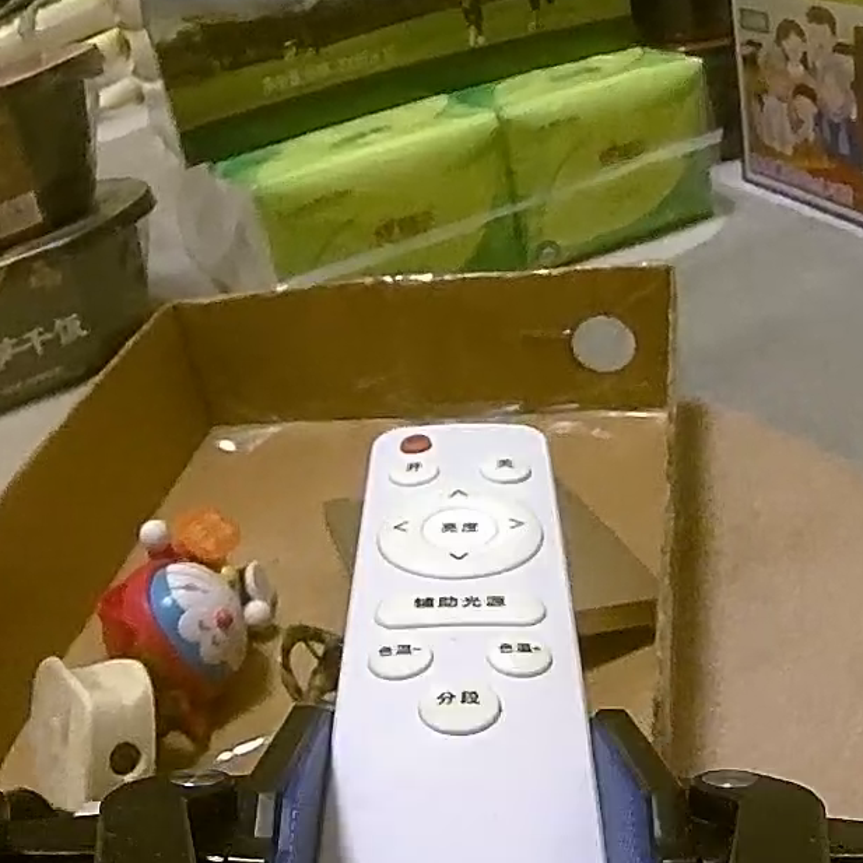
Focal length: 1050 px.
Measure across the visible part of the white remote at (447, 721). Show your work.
True size: about 3.3 cm
Endpoints: (334, 721), (586, 721)
Size in the image = 586 - 334 = 252 px
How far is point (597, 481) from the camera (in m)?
0.379
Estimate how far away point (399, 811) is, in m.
0.123
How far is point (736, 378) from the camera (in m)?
0.429
